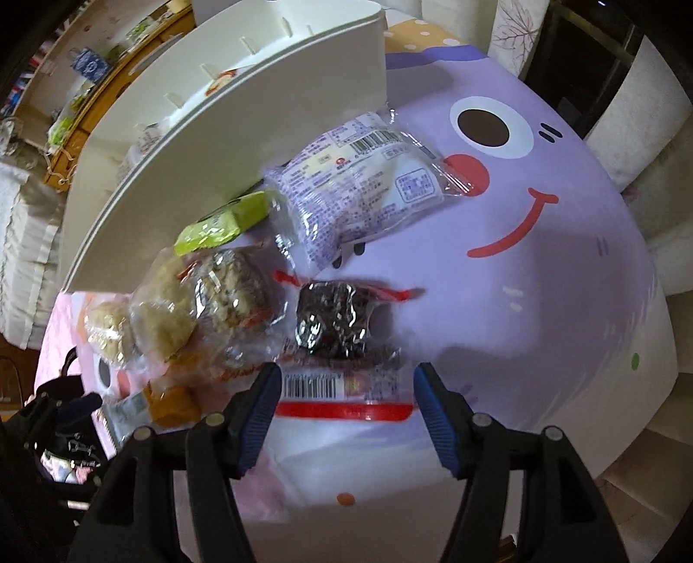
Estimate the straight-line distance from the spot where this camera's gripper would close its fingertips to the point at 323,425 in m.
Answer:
0.05

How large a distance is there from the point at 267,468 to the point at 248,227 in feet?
0.52

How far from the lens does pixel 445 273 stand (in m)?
0.14

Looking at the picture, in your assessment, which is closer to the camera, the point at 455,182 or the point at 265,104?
the point at 265,104

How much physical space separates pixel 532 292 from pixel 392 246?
9.0 cm

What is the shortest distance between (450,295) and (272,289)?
0.10 meters

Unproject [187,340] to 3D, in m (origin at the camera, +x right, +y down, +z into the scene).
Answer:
(-0.116, 0.031, 0.165)

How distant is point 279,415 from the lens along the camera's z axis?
152 millimetres

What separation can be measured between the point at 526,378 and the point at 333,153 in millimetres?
166

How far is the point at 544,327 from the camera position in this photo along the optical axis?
124 mm

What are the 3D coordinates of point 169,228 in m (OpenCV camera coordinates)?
(-0.130, -0.051, 0.157)

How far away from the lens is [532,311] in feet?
0.42

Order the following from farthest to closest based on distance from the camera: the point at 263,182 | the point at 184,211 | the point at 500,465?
the point at 263,182
the point at 184,211
the point at 500,465

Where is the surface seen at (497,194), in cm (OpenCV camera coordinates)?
(9.4, -6.5, 13.8)

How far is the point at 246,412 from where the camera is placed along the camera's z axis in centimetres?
7.5

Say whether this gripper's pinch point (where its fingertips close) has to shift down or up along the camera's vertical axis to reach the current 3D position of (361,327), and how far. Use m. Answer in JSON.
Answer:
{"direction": "up", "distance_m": 0.022}

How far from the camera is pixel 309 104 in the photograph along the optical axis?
0.414 feet

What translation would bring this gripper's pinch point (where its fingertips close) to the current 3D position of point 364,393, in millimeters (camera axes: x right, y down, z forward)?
(8, 17, 15)

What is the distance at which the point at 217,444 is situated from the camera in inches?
2.41

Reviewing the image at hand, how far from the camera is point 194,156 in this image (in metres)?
0.12

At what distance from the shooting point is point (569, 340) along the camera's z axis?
11.9 centimetres

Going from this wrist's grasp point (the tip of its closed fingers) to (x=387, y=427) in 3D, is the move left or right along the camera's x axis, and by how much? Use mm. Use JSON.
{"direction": "right", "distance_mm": 22}

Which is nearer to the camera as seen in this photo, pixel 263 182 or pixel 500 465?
pixel 500 465

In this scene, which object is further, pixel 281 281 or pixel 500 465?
pixel 281 281

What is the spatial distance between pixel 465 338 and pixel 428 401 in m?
0.06

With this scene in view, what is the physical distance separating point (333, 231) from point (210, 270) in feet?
0.24

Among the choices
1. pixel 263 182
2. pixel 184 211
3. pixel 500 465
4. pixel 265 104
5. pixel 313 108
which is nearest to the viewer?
pixel 500 465
